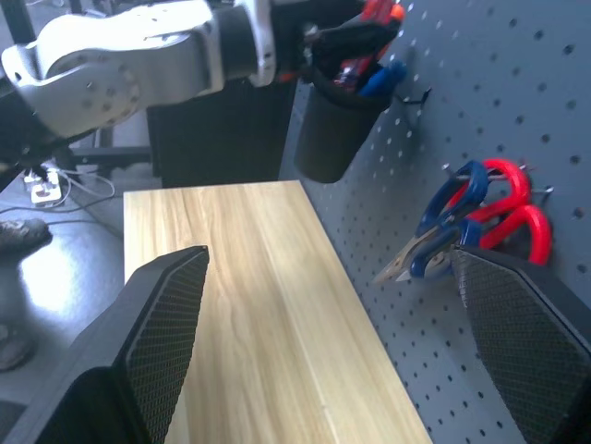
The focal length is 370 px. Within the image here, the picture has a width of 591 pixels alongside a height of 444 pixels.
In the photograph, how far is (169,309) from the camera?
75mm

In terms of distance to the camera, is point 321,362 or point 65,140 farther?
point 321,362

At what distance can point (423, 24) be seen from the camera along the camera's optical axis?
1.094 feet

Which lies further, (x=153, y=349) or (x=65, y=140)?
(x=65, y=140)

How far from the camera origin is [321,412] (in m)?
0.373

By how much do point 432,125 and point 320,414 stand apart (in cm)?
30.9

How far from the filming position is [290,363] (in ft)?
1.328

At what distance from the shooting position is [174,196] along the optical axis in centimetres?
56.1

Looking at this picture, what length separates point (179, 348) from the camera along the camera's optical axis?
0.081m

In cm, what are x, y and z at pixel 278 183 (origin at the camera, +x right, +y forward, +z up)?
(-2.1, 62.6, 6.3)

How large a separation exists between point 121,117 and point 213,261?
0.270m

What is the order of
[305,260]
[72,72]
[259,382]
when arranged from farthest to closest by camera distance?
[305,260] → [259,382] → [72,72]

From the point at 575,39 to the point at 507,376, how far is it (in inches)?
9.24

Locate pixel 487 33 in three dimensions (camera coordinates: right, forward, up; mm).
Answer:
(150, 274, 142)

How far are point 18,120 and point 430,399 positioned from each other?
0.455 m

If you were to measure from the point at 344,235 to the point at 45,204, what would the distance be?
1.356 meters

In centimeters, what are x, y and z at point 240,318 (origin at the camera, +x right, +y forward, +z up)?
(-6.0, 43.5, -11.8)

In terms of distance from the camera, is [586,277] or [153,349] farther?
[586,277]

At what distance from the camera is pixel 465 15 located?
11.41 inches

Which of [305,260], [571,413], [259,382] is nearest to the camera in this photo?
[571,413]

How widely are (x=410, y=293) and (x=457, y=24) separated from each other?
0.271m

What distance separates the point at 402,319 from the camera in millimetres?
429

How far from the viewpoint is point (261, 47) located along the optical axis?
10.29 inches
